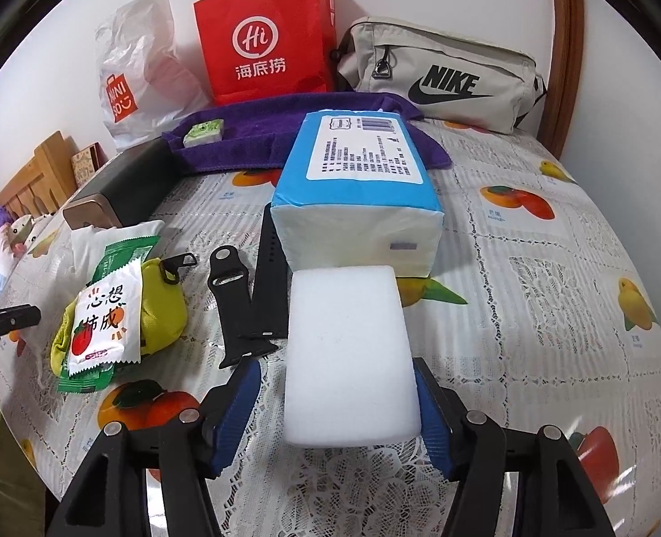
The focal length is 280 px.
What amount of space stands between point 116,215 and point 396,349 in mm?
248

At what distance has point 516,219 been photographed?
20.4cm

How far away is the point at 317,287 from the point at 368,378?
4.7cm

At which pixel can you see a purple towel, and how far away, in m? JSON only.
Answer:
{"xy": [255, 142], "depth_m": 0.254}

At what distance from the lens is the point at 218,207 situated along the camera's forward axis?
23.7cm

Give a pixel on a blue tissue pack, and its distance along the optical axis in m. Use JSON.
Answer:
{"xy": [358, 177], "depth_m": 0.142}

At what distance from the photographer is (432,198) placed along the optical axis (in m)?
0.13

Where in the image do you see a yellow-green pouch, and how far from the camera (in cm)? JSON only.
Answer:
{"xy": [161, 309], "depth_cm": 13.0}

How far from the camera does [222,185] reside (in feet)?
0.86

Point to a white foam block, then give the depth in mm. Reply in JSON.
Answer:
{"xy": [350, 353], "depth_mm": 107}

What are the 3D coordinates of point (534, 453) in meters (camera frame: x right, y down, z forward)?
(0.058, 0.051, 0.049)

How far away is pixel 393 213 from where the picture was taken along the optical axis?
13.2 centimetres

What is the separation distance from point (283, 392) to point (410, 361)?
6.2 cm

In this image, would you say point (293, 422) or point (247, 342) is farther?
point (247, 342)

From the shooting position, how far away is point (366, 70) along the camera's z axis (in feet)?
1.25

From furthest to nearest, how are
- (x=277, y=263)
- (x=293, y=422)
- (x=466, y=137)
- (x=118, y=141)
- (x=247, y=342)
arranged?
(x=118, y=141) > (x=466, y=137) > (x=277, y=263) > (x=247, y=342) > (x=293, y=422)

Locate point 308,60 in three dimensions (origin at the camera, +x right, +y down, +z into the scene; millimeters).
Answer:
(-37, -349, 368)

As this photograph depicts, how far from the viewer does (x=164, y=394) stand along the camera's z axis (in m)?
0.12

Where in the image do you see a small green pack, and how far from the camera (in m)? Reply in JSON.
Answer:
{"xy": [204, 133], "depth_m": 0.328}

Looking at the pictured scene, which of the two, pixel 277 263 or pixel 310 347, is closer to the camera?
pixel 310 347

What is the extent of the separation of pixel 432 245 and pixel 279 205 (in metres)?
0.08

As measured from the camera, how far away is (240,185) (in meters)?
0.26
